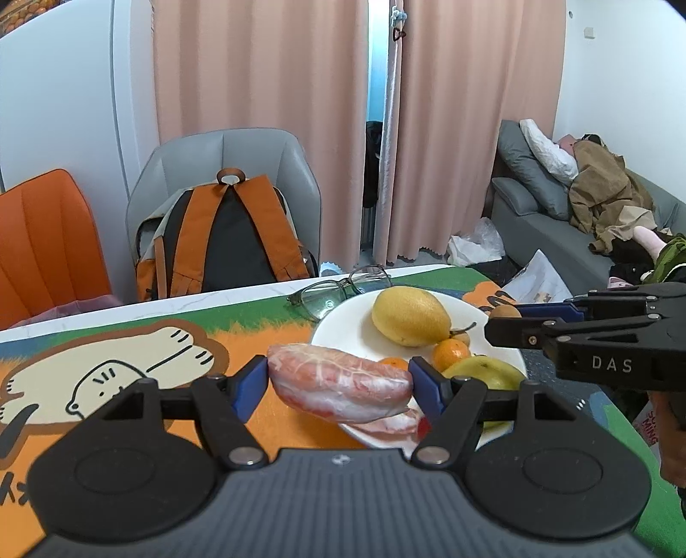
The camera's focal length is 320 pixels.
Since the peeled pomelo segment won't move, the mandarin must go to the left in the image to meet it.
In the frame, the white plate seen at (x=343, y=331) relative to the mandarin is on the left.
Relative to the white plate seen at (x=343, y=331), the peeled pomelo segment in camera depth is closer.
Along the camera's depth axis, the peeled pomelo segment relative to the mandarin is closer.
